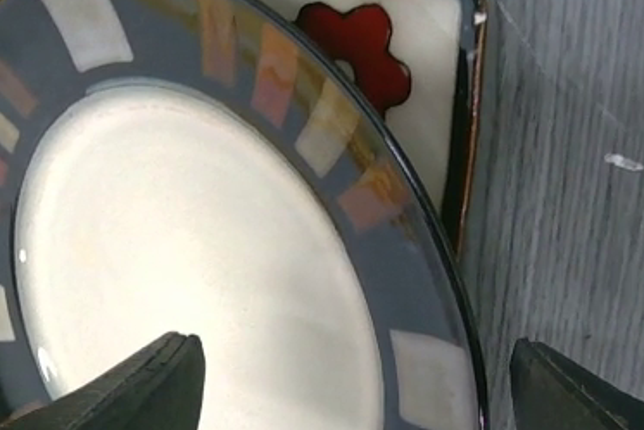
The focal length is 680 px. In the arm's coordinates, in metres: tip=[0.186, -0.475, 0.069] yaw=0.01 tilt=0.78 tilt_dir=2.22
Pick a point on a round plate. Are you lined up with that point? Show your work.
Round plate: at (156, 161)
Spot straight below the gripper: (395, 324)
Gap right in the picture: about -0.085 m
Gap up in the picture: about 0.033 m
Picture right, in the arm's axes = (cos(yaw), sin(yaw)) = (cos(0.01), sin(0.01)) = (1.000, 0.010)
Picture up, in the arm's axes = (-sin(yaw), cos(yaw)) = (-0.010, 1.000)
Move = gap right * picture right + gap up * picture up = -0.085 * (1.000, 0.010) + 0.033 * (-0.010, 1.000) = (-0.085, 0.032) m
Target = tip + move = (0.186, -0.475) + (-0.085, 0.032) = (0.101, -0.443) m
Length of the move = sqrt((-0.085)^2 + 0.032^2) = 0.091 m
Lined up (within 0.02 m)? 0.091 >= 0.02, so no
